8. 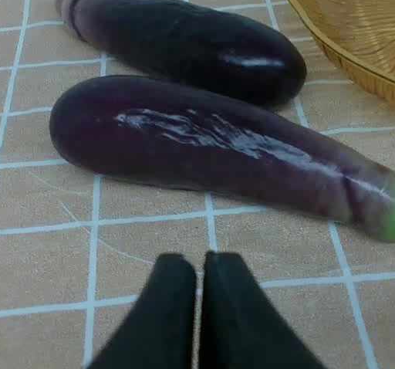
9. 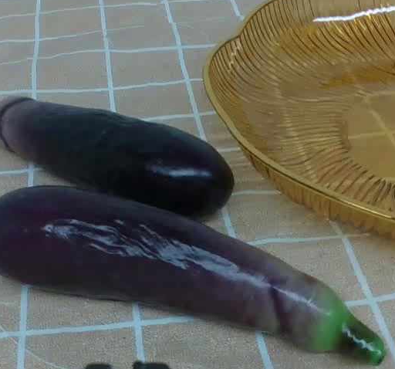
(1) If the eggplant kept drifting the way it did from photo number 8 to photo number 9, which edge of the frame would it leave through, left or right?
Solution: Left
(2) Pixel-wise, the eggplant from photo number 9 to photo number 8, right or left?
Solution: Right
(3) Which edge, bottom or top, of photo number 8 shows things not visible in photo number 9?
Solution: Bottom
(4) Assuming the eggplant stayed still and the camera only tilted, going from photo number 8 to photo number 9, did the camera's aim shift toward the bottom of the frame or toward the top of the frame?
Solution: Toward the top of the frame
